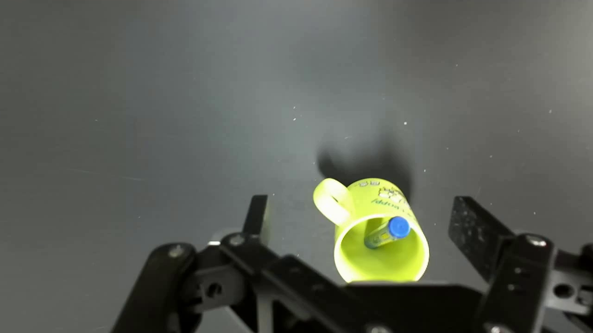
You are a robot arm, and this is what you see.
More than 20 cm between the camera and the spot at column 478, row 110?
yes
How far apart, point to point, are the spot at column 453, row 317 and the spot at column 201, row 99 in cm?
about 35.5 cm
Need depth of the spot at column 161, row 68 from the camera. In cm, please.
about 37.8 cm
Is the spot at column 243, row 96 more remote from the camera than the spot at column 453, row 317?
yes
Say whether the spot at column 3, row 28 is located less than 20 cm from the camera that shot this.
no
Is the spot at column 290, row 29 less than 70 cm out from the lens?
yes
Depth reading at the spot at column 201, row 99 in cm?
about 38.5 cm
